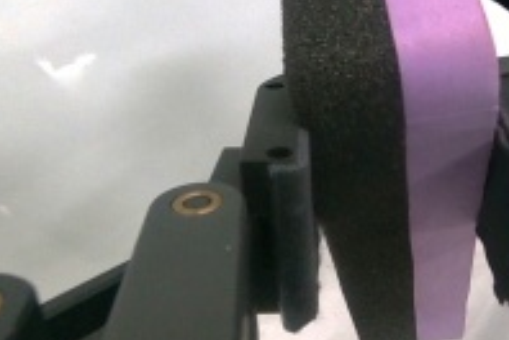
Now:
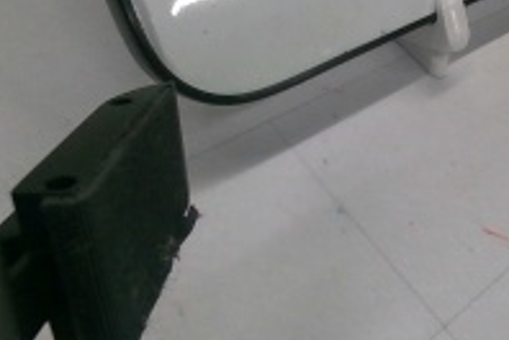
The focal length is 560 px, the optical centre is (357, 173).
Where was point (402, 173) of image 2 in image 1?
out of view
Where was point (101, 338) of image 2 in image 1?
on the gripper
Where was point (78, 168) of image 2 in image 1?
on the gripper
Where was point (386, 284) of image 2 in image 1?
out of view
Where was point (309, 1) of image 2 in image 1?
out of view
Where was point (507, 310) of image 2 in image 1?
out of view
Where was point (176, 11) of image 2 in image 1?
out of view
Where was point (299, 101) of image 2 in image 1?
out of view
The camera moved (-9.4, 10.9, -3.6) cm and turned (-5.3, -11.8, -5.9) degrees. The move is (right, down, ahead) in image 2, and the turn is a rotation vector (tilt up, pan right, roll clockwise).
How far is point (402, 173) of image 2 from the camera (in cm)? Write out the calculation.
In image 1: out of view, so can't triangulate
Depth by eye ≈ 20.3 cm
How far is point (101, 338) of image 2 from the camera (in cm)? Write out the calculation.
In image 1: it moves with the camera, so can't triangulate
Depth by eye ≈ 7.6 cm
